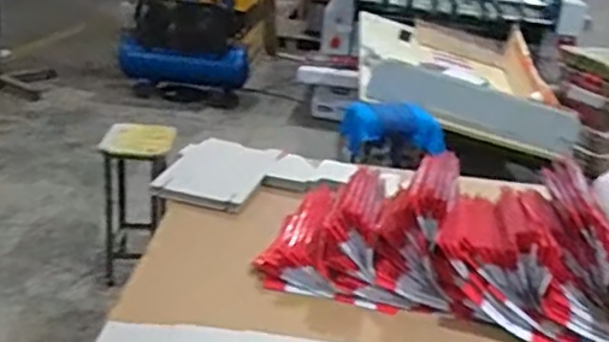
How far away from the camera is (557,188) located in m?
1.555

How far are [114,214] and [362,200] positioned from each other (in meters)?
1.377

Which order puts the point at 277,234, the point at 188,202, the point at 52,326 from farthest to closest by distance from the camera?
the point at 52,326 → the point at 188,202 → the point at 277,234

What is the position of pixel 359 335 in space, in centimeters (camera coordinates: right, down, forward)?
(10.5, 31.4, 131.3)

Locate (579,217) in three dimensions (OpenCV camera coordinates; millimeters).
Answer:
(558, 94, 1374)

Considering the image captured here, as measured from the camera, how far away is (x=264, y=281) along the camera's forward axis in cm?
138.4

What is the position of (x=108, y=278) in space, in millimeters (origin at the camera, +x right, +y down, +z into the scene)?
(-680, 377, 2457)

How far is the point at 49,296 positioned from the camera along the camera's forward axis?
238.6 cm

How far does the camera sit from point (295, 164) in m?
1.863

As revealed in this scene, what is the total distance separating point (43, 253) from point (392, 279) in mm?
1545

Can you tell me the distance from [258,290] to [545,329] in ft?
1.849

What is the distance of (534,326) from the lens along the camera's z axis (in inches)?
50.99

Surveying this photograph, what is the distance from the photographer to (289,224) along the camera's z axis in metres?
1.507

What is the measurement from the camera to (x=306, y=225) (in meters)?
1.491

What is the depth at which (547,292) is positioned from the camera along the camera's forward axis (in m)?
1.311

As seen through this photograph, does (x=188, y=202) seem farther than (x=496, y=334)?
Yes

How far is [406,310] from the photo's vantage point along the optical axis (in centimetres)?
134.6

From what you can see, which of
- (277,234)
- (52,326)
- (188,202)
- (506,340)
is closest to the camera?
(506,340)

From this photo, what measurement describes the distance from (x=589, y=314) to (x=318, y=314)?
1.745 ft

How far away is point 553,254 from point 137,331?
30.51 inches

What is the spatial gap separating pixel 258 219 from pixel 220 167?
0.223 metres

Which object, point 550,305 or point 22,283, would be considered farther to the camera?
point 22,283

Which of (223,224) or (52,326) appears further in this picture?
(52,326)
